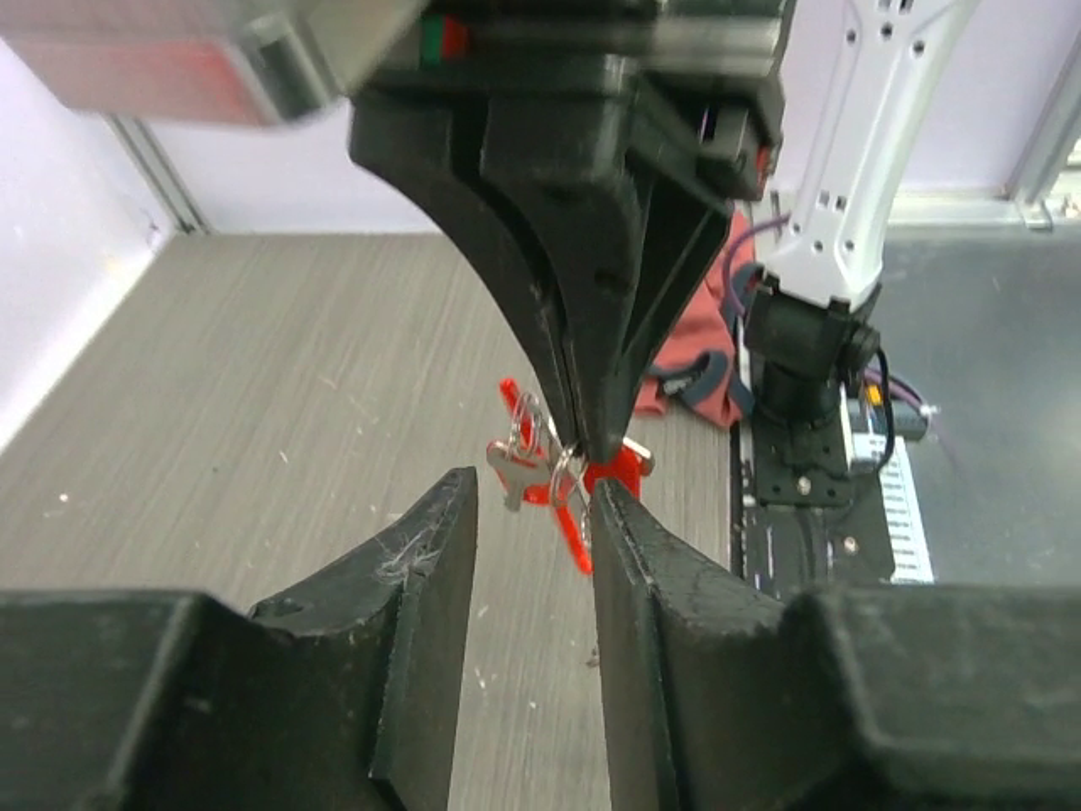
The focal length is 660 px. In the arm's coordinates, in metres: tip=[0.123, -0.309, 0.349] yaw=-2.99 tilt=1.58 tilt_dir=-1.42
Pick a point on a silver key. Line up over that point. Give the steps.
Silver key: at (519, 472)
Where the gripper would land: (616, 784)
Offset right in the image ≈ -0.010 m
Offset up in the image ≈ 0.028 m
Image right, in the arm's axes = (cos(yaw), sin(yaw)) = (cos(-2.99), sin(-2.99)) = (-0.989, -0.151)
Image up, in the arm's axes = (-sin(yaw), cos(yaw)) = (0.151, -0.989)
Move = offset right × image right + offset up × image up = -0.010 × (-0.989, -0.151) + 0.028 × (0.151, -0.989) = (0.014, -0.026) m
Target = tip + move = (0.123, -0.309) + (0.014, -0.026) = (0.137, -0.335) m
Length of the move = √(0.014² + (-0.026)²) = 0.030 m
Lined up to begin with (within 0.02 m)? 0.030 ≥ 0.02, so no
